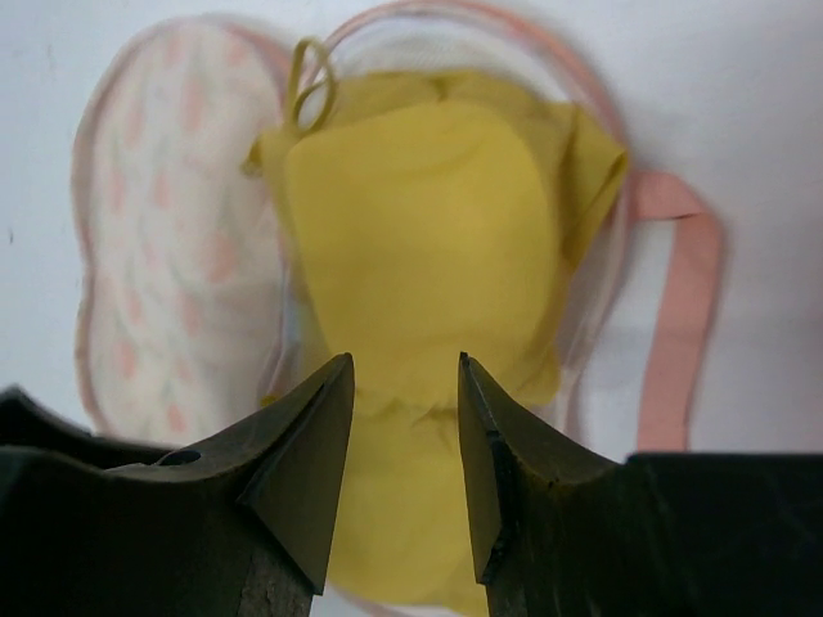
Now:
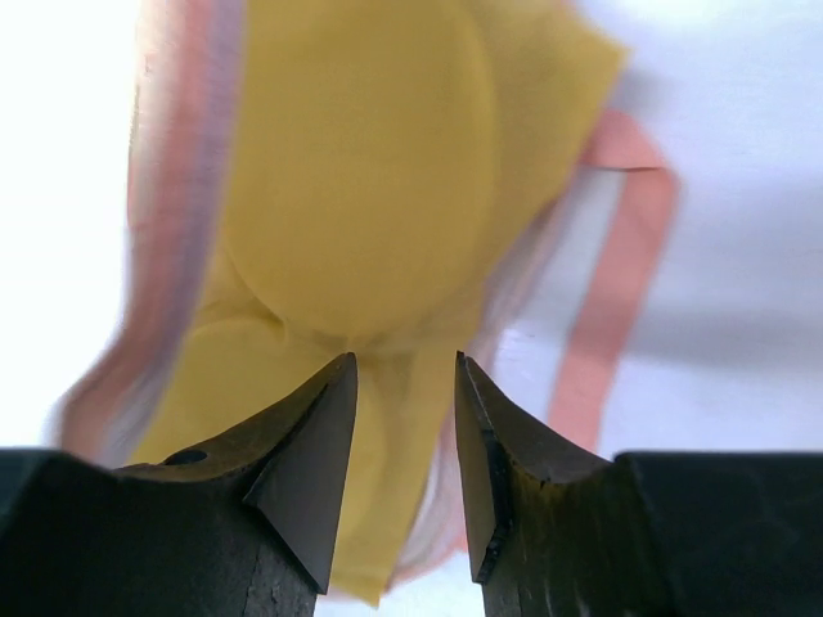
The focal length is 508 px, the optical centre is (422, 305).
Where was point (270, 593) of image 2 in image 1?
on the gripper
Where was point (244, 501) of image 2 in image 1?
on the gripper
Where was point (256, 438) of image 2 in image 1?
on the gripper
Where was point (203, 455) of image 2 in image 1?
on the gripper
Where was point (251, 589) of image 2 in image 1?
on the gripper
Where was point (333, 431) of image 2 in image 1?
on the gripper
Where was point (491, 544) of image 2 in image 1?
on the gripper
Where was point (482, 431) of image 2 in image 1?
on the gripper
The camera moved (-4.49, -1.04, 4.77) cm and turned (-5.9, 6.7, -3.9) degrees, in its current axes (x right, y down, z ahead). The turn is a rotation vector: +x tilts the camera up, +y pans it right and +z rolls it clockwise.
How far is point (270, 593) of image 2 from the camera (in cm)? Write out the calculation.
Match in image 1: it moves with the camera, so can't triangulate
Depth ~ 7.5 cm
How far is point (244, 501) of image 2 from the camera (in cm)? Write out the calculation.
Match in image 1: it moves with the camera, so can't triangulate
Depth ~ 6.1 cm
